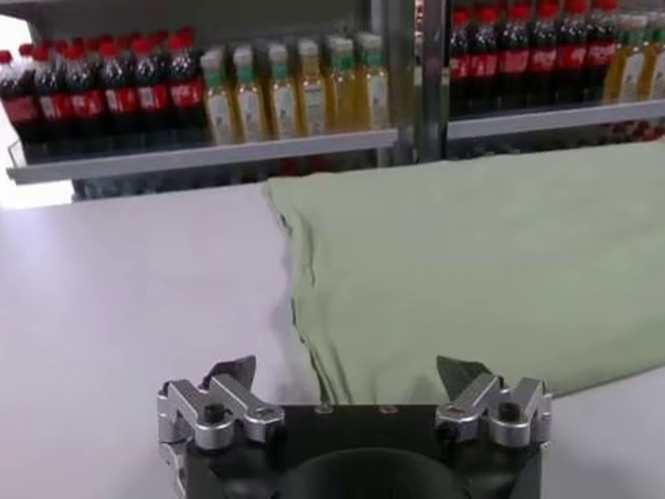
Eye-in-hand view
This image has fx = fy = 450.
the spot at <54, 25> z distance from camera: 118.2 cm.
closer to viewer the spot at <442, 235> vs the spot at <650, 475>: The spot at <650, 475>.
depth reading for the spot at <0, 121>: 148.2 cm.
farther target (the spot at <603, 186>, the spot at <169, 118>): The spot at <169, 118>.
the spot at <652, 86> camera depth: 111.2 cm.
